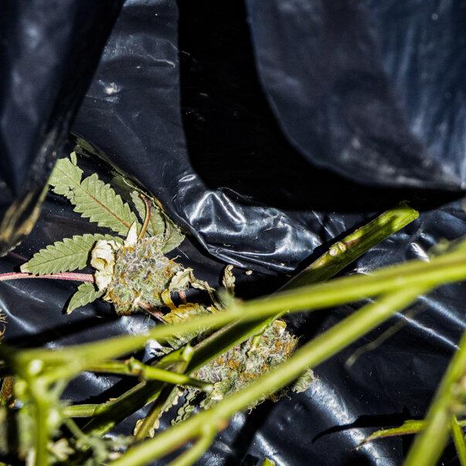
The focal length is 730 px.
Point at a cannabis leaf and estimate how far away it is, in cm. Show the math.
Pixel: (91, 196)
Endpoints: (55, 168), (130, 226)
Size in pixels = sqrt((130 - 55)**2 + (226 - 168)**2) = 95 px
True size ~ 3.0 cm
Distance = focal length * true size / size in pixels = 730 * 3.0 / 95 = 23.1 cm
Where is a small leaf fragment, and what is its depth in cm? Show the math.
Pixel: (62, 255)
Endpoints: (21, 270), (106, 237)
Size in pixels = sqrt((106 - 21)**2 + (270 - 237)**2) = 91 px
True size ~ 2.8 cm
Distance = focal length * true size / size in pixels = 730 * 2.8 / 91 = 22.5 cm
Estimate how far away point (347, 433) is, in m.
0.238
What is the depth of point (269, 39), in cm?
14.9
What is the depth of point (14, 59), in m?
0.154
